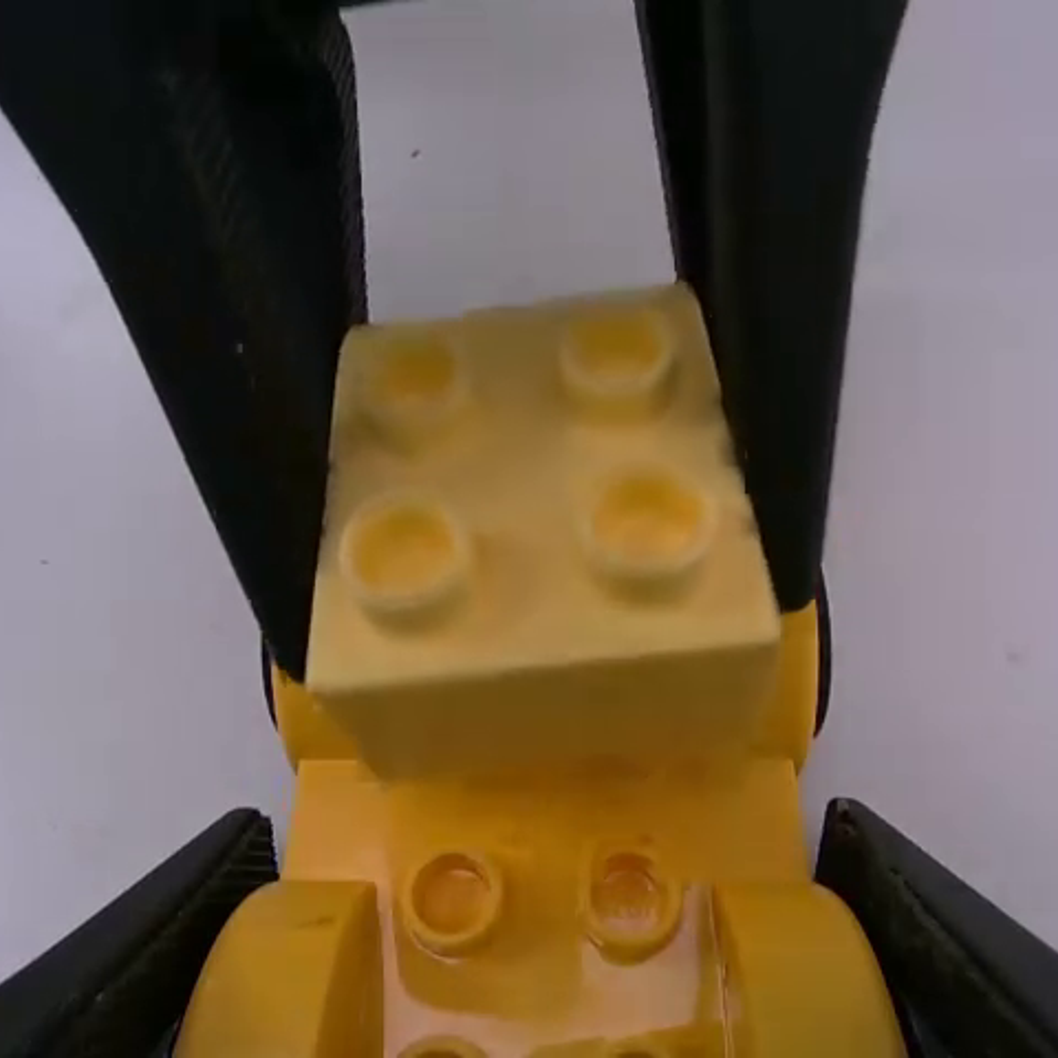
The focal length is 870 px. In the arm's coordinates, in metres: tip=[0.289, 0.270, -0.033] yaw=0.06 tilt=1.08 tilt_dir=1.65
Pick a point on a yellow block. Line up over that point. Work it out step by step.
Yellow block: at (545, 594)
Going straight down, the gripper lands at: (542, 855)
Offset right in the picture: about 0.002 m
Offset up in the picture: about 0.007 m
Picture right, in the arm's axes = (cos(yaw), sin(yaw)) = (cos(0.06), sin(0.06)) = (0.998, 0.060)
Picture up, in the arm's axes = (-sin(yaw), cos(yaw)) = (-0.060, 0.998)
Move = offset right * picture right + offset up * picture up = 0.002 * (0.998, 0.060) + 0.007 * (-0.060, 0.998) = (0.002, 0.007) m
Goal = tip + move = (0.289, 0.270) + (0.002, 0.007) = (0.291, 0.277) m
Length of the move = sqrt(0.002^2 + 0.007^2) = 0.007 m
Already lined up (within 0.02 m)? 0.007 < 0.02, so yes
